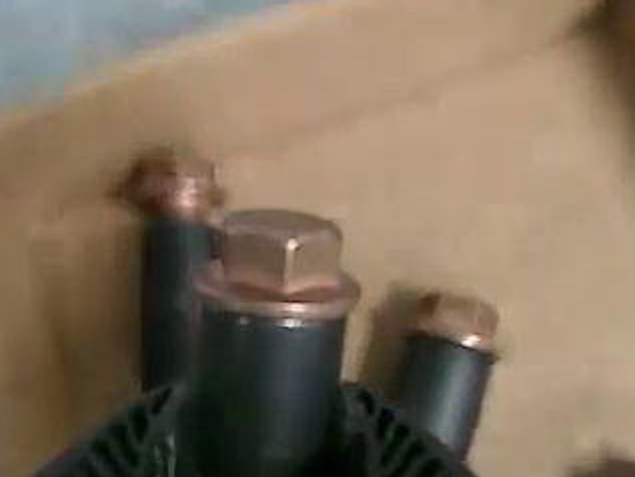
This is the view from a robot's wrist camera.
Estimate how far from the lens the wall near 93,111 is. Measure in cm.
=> 17.2
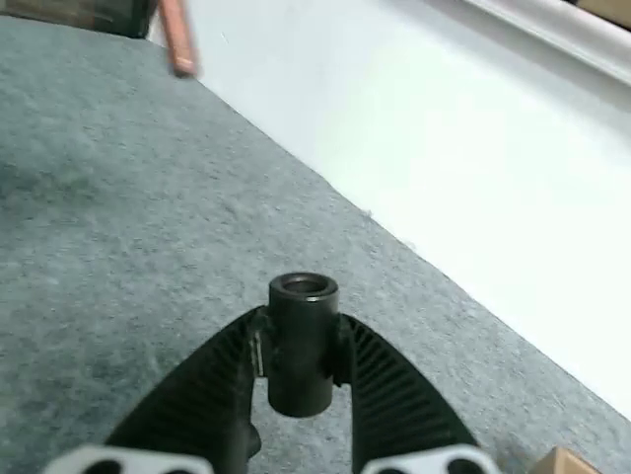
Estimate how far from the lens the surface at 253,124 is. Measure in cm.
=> 57.9
